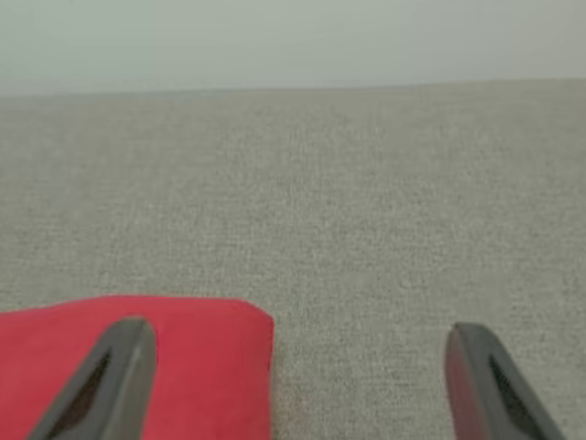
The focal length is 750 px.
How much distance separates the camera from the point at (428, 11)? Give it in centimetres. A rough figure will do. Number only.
60
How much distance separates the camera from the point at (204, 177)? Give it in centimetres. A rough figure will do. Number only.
34
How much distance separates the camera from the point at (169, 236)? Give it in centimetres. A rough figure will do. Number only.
31
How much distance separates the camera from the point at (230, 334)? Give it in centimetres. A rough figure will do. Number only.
23
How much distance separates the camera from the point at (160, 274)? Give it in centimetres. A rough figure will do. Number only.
29
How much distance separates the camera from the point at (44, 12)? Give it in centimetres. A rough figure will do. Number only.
61
